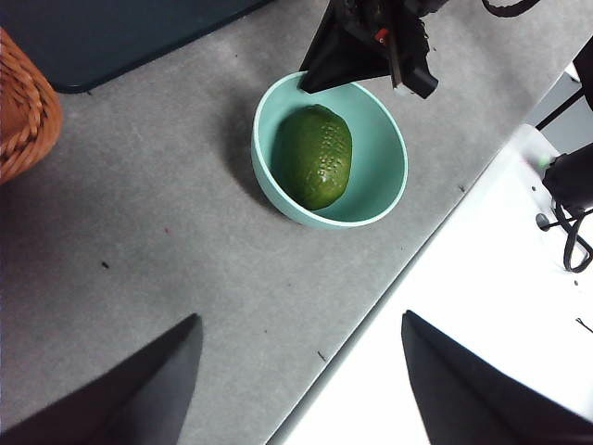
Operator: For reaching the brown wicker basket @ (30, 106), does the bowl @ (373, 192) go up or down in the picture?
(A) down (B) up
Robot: (B)
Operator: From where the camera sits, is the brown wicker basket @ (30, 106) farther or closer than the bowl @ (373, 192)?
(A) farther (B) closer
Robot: (B)
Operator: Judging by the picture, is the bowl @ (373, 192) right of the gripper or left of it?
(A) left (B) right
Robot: (B)
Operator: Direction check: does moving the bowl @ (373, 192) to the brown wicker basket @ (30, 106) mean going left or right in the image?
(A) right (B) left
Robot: (B)
